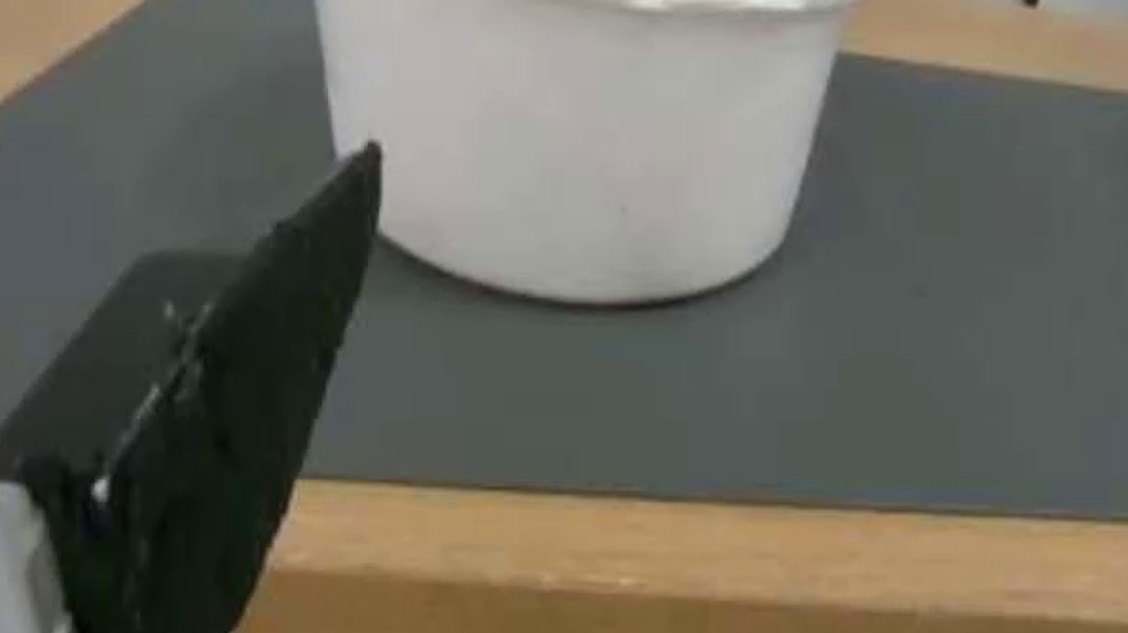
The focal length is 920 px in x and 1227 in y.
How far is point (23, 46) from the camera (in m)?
0.45
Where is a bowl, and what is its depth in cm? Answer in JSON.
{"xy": [571, 69], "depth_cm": 28.8}
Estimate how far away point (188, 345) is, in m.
0.08
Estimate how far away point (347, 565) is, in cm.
24.3
